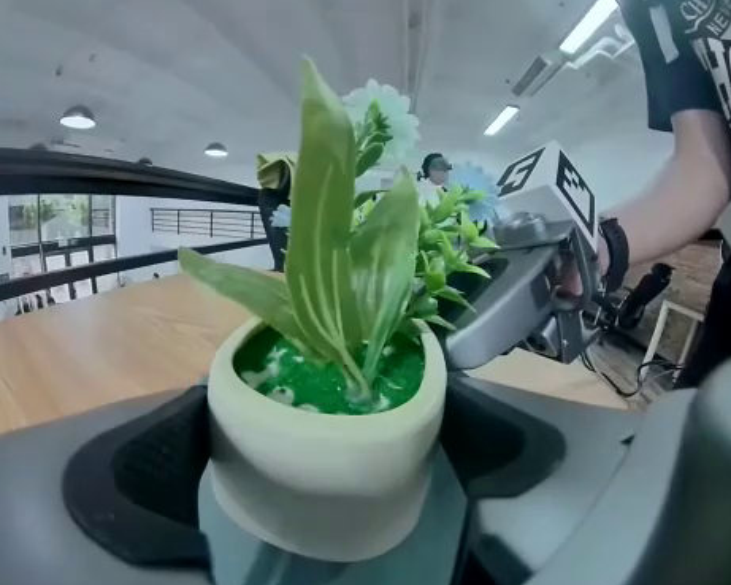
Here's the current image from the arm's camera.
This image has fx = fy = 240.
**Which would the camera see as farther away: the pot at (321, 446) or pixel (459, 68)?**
pixel (459, 68)

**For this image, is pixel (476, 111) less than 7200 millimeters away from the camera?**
Yes

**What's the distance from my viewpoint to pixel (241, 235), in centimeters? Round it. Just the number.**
556

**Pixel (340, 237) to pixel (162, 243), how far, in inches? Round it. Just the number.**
317

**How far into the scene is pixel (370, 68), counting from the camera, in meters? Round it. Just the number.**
3.08

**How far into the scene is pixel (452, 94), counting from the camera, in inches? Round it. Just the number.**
139

